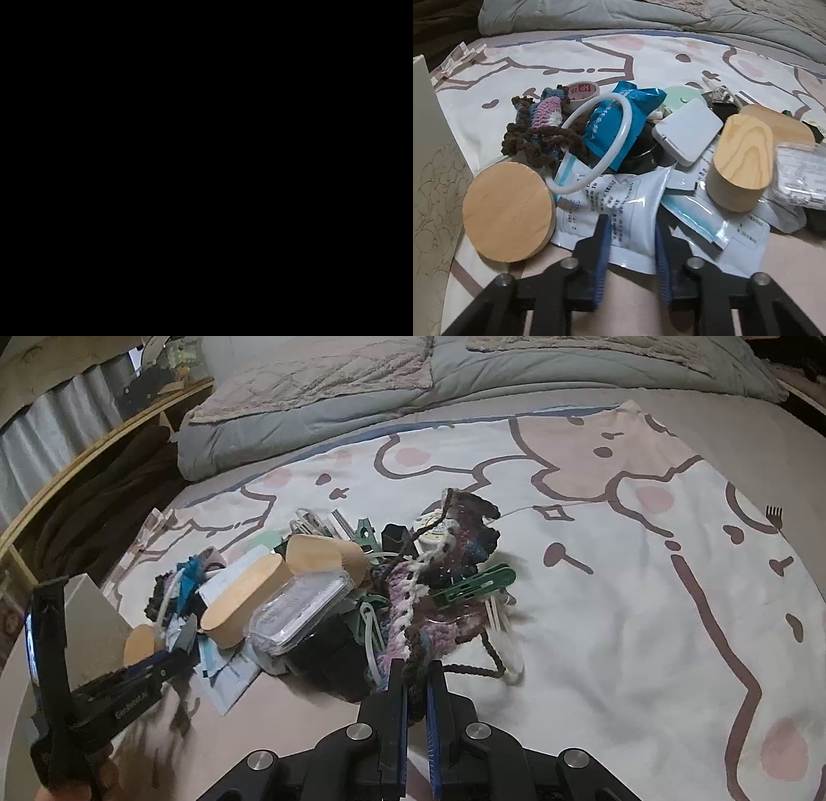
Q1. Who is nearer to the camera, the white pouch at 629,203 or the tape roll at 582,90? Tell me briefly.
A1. I'd say the white pouch.

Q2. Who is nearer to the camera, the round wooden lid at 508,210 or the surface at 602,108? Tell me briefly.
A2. I'd say the round wooden lid at 508,210.

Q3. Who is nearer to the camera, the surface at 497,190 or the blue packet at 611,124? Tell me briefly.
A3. I'd say the surface at 497,190.

